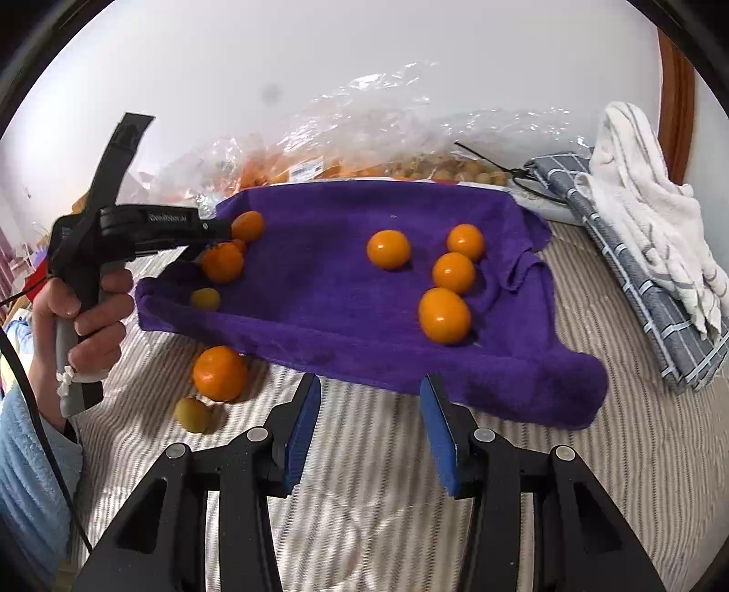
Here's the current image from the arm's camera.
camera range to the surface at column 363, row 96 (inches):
12.1
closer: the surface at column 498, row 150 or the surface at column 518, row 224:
surface at column 518, row 224
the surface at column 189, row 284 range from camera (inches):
9.3
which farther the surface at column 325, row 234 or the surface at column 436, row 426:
surface at column 325, row 234
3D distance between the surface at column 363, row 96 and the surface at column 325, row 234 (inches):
8.7
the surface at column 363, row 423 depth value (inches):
6.1
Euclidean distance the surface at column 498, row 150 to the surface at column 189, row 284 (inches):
15.6
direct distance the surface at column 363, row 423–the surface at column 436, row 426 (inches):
3.0
